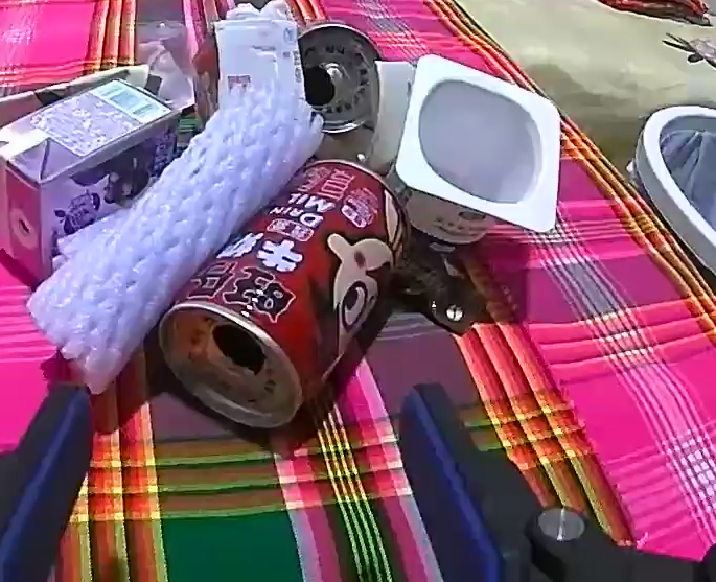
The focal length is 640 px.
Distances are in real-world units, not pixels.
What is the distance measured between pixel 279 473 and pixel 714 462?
16.5 cm

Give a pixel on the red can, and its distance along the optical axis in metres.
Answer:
(295, 289), 0.179 metres

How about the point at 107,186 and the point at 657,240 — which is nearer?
the point at 107,186

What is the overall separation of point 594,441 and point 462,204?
0.096 metres

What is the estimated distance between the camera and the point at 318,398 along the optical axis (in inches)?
8.39

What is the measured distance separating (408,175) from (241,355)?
83 millimetres

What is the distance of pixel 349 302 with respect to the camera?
0.195m

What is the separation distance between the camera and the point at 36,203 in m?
0.192

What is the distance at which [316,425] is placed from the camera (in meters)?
0.205

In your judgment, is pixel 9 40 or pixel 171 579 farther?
pixel 9 40

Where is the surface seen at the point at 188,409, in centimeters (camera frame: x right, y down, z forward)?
(-5.3, 3.8, 20.0)

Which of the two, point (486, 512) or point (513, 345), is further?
point (513, 345)

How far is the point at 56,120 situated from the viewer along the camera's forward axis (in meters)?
0.209

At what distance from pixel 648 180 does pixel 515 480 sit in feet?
1.059

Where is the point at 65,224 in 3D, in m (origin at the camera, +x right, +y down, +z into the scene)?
(-0.101, -0.022, 0.207)

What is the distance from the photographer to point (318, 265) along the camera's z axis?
0.616ft

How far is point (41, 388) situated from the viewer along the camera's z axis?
0.630ft

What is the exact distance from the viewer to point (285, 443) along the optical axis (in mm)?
198
